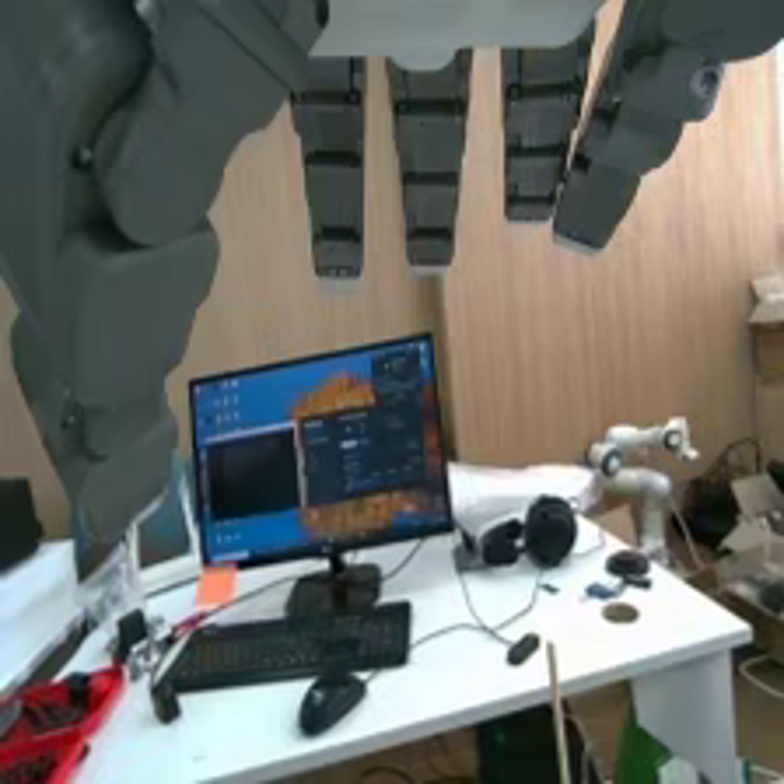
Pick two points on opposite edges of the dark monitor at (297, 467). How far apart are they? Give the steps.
Real span ≈ 54.2 cm
Edges: (197, 480), (443, 449)
Apparent span = √((443 - 197)² + (480 - 449)²) = 248 px
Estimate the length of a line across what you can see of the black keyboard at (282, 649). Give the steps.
Real span ≈ 43.3 cm
Edges: (175, 664), (407, 633)
Apparent span = √((407 - 175)² + (664 - 633)²) = 234 px
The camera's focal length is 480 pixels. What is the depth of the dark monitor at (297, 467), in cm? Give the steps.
Distance = focal length · real span / apparent span = 480 · 54.2 / 248 = 104.9 cm
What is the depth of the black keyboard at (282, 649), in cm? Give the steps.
Distance = focal length · real span / apparent span = 480 · 43.3 / 234 = 88.8 cm
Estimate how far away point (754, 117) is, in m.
2.851
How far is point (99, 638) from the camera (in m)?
1.034
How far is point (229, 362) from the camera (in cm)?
266.2
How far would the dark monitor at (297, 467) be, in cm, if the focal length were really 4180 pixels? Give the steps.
Distance = focal length · real span / apparent span = 4180 · 54.2 / 248 = 913.5 cm
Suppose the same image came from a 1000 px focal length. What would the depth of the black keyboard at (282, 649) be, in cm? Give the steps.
Distance = focal length · real span / apparent span = 1000 · 43.3 / 234 = 185.0 cm
